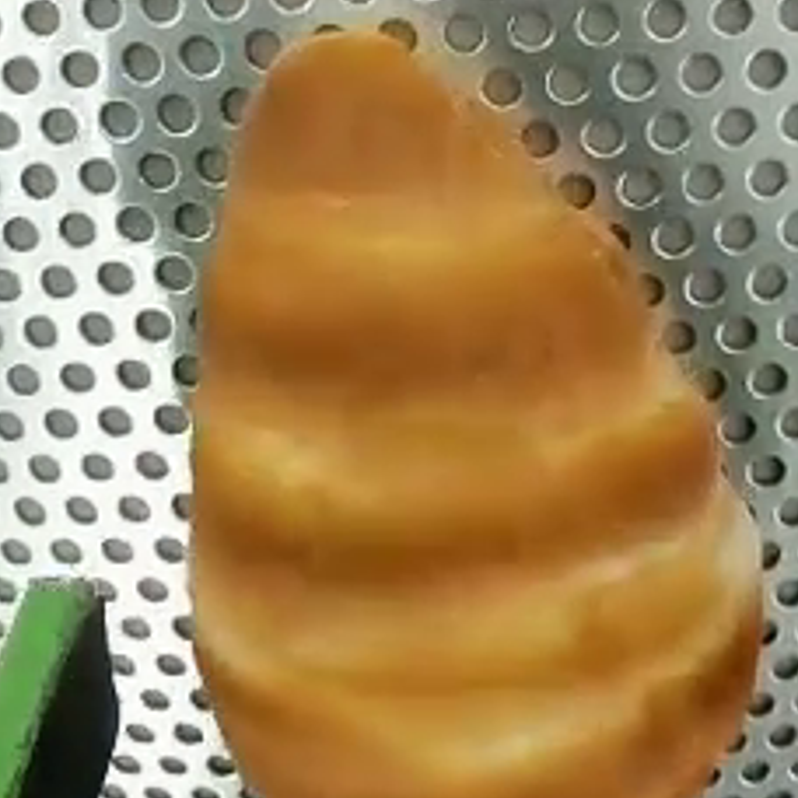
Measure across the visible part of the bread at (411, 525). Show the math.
Real size ~ 6.4 cm
Edge pixels: (194, 525), (750, 525)
Apparent size = 750 - 194 = 556 px
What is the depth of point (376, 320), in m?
0.127
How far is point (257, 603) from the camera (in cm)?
13.2
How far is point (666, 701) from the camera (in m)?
0.135
